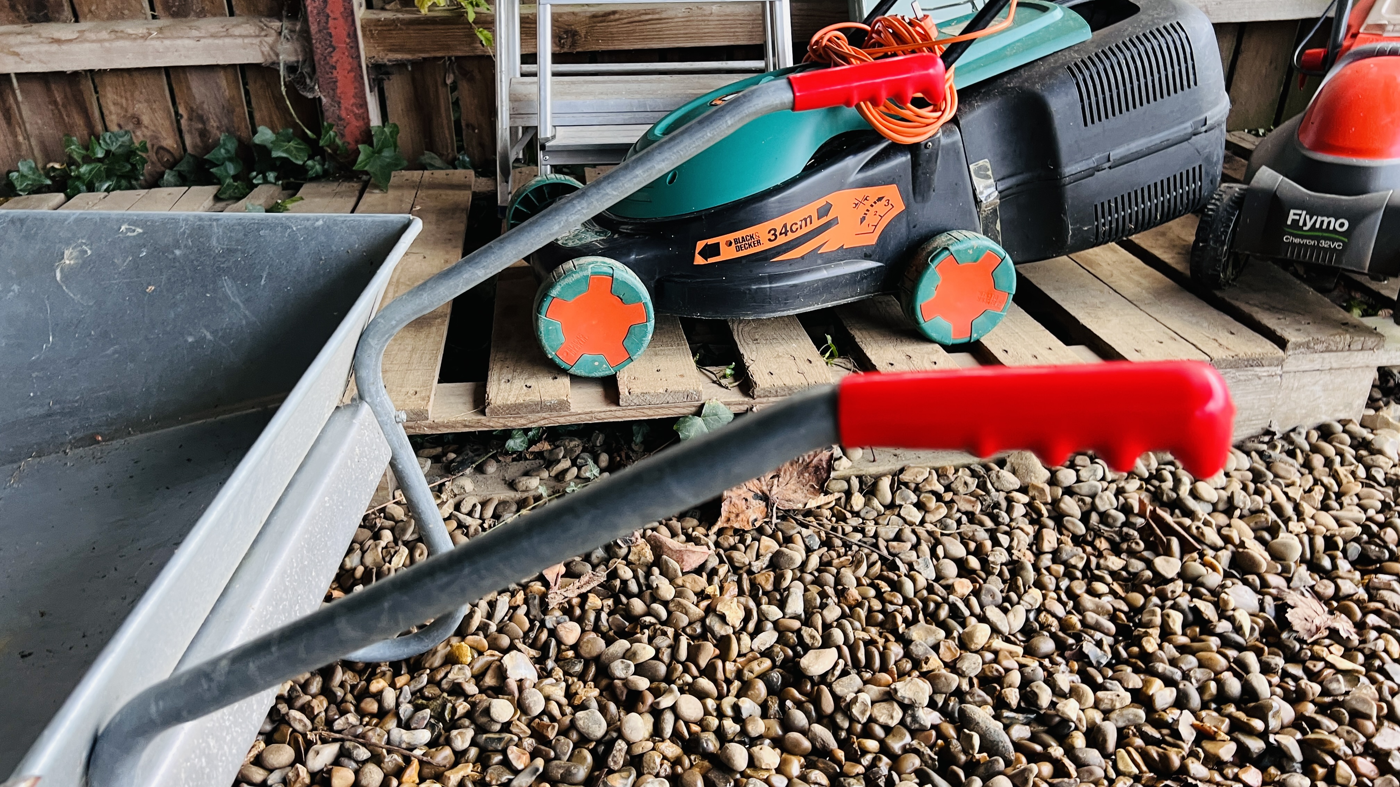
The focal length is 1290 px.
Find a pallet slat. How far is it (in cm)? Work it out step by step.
Pixel: (1264, 297)
Opposite edges: (1135, 235), (1379, 347)
Size in the image = sqrt((1379 - 1135)**2 + (347 - 235)**2) = 268 px
True size ~ 25.2 cm
Distance = focal length * true size / size in the image = 1290 * 25.2 / 268 = 121.3 cm
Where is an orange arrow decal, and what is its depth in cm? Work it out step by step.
Pixel: (809, 219)
Opposite edges: (694, 258), (902, 205)
Size in the image = sqrt((902 - 694)**2 + (258 - 205)**2) = 215 px
True size ~ 17.9 cm
Distance = focal length * true size / size in the image = 1290 * 17.9 / 215 = 107.4 cm
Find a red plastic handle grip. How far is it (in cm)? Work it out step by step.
Pixel: (1047, 412)
Opposite edges: (840, 406), (1232, 415)
Size in the image = sqrt((1232 - 840)**2 + (415 - 406)**2) = 392 px
True size ~ 13.8 cm
Distance = focal length * true size / size in the image = 1290 * 13.8 / 392 = 45.4 cm
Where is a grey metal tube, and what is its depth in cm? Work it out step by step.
Pixel: (469, 573)
Opposite edges: (94, 752), (833, 405)
Size in the image = sqrt((833 - 94)**2 + (752 - 405)**2) = 816 px
True size ~ 32.6 cm
Distance = focal length * true size / size in the image = 1290 * 32.6 / 816 = 51.5 cm
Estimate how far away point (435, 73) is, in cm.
165.0
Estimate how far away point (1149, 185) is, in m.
1.19
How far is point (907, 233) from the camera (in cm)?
112.5
